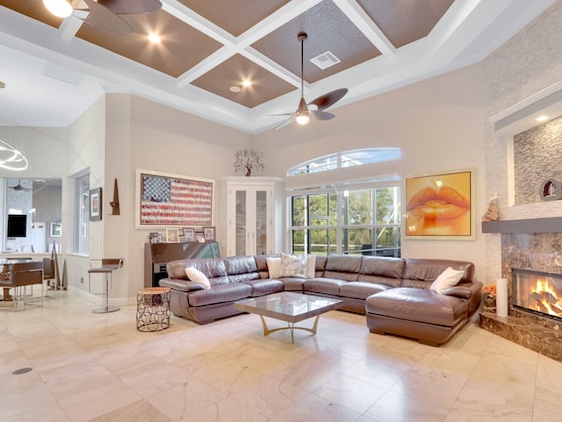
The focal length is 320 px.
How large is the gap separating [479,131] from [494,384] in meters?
3.54

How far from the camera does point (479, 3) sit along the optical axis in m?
3.71

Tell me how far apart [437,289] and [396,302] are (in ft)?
2.77

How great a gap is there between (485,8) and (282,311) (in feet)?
14.0

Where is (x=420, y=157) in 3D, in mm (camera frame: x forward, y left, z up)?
(5385, -2359, 914)

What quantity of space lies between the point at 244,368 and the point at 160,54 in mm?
4826

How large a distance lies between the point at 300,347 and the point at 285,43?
4243 mm

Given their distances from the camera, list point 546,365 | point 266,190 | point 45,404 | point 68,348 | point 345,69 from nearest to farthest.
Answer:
point 45,404
point 546,365
point 68,348
point 345,69
point 266,190

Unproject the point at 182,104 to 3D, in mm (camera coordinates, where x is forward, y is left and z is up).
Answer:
(6526, 2003, 2166)

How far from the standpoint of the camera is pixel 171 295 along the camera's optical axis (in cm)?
481

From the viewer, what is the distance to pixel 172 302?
4790mm

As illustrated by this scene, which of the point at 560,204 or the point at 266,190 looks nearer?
the point at 560,204

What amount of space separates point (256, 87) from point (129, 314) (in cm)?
469

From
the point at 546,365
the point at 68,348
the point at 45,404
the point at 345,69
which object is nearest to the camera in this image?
the point at 45,404

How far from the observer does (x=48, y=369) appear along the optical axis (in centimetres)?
306

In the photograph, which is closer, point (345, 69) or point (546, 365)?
point (546, 365)

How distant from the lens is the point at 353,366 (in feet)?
10.0

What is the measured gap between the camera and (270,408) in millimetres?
2335

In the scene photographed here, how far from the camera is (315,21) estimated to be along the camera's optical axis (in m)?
4.31

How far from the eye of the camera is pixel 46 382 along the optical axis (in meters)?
2.78

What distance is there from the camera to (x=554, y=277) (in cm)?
365

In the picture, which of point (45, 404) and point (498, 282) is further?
point (498, 282)

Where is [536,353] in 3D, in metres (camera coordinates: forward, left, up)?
(3.33, -2.69, -1.49)
